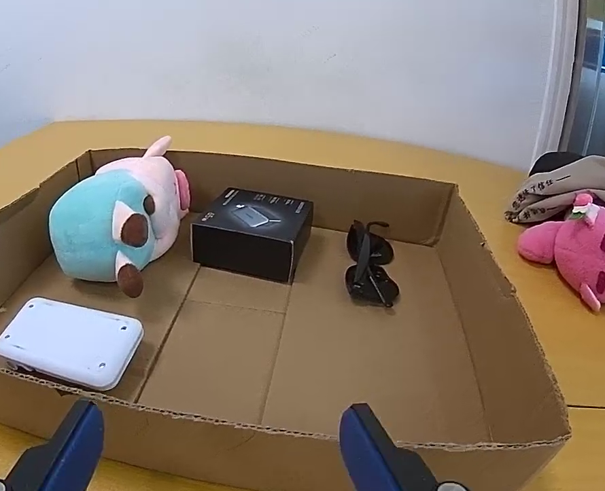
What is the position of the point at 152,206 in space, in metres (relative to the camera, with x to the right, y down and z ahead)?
(-0.132, -0.036, 0.354)

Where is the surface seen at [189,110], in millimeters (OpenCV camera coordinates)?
(-267, -343, 976)

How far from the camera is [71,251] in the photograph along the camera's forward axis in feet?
1.024

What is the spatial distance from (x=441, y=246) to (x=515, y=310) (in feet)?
0.694

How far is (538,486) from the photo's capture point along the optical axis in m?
0.228

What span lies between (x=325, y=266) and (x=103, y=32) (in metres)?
0.880

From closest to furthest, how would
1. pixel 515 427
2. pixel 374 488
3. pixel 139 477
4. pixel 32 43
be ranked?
pixel 374 488 < pixel 139 477 < pixel 515 427 < pixel 32 43

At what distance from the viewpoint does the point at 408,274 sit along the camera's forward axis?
0.437m

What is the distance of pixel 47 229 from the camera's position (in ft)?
1.240

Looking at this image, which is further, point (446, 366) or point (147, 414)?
point (446, 366)

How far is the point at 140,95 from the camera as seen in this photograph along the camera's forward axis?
0.956m

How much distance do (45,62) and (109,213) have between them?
925mm

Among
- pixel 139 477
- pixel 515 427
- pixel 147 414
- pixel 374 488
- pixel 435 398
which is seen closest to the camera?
pixel 374 488

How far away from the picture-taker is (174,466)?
0.197m

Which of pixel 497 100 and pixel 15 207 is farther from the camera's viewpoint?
pixel 497 100

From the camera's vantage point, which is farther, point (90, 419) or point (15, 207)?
point (15, 207)

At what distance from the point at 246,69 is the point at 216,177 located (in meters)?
0.569

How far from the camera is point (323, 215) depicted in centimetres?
49.1

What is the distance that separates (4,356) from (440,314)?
0.378 m

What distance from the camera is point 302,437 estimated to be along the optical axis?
0.161 meters

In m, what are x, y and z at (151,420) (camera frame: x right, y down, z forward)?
(-0.065, 0.078, 0.164)

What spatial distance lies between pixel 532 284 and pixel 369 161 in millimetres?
417

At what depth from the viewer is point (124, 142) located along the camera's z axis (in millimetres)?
792
